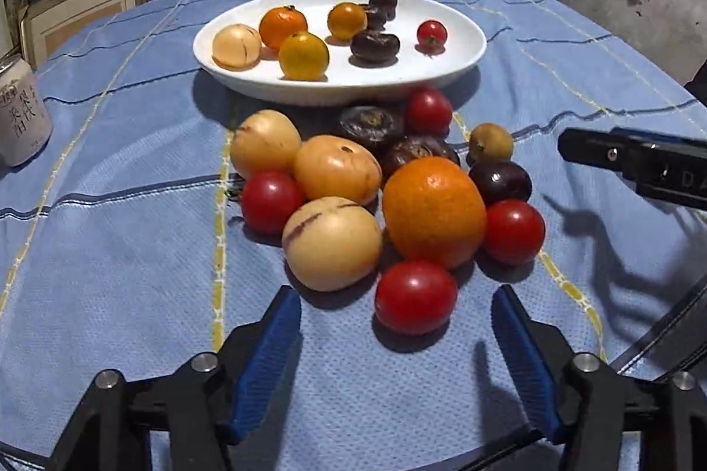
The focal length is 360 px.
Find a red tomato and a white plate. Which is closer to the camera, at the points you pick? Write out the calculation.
Red tomato: at (415, 296), depth ≈ 12.5 cm
White plate: at (341, 86), depth ≈ 19.8 cm
Comparison: 12.5 < 19.8
Closer: red tomato
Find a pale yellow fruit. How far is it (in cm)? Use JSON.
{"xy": [266, 141], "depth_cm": 16.5}
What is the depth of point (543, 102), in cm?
27.6
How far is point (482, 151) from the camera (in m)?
0.201
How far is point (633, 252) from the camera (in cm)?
17.0
